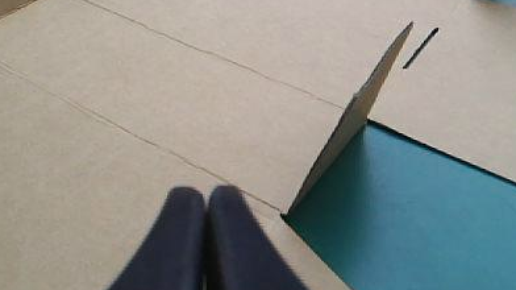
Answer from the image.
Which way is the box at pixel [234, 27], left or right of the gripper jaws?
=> right
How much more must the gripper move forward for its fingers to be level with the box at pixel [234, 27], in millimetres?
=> 363
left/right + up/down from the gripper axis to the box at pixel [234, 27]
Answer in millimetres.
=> right by 28 / down by 75
